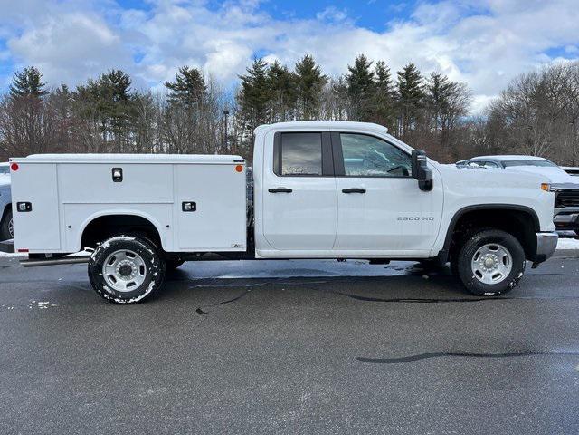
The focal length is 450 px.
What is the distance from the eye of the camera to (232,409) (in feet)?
10.3

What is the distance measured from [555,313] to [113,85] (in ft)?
160

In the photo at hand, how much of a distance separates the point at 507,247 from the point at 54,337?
5293 mm

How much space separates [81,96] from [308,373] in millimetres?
46675

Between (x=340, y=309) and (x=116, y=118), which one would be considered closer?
(x=340, y=309)

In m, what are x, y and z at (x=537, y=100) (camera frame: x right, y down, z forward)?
(33.15, -15.64, 60.47)

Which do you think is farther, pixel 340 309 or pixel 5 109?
pixel 5 109

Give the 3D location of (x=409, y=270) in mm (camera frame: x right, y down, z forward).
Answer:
(1970, 870, 7445)

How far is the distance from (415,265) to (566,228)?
3836mm

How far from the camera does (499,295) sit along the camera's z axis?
229 inches

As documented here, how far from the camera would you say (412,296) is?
5.89m

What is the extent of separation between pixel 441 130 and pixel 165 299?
58.6m

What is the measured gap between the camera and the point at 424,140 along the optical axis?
4669 cm

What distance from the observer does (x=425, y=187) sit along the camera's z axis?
17.8ft

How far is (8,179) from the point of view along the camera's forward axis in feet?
31.1

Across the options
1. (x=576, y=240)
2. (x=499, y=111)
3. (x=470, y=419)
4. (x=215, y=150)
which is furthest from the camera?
(x=499, y=111)

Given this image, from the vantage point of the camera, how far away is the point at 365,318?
5031mm

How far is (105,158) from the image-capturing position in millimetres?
5195

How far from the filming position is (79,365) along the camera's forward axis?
3.87 m

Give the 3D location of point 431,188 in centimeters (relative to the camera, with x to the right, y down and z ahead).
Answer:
(172, -34, 547)

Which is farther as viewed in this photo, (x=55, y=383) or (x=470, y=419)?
(x=55, y=383)

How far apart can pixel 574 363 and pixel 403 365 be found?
1.44m

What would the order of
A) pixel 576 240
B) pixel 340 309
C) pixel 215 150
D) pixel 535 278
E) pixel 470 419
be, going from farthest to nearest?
1. pixel 215 150
2. pixel 576 240
3. pixel 535 278
4. pixel 340 309
5. pixel 470 419
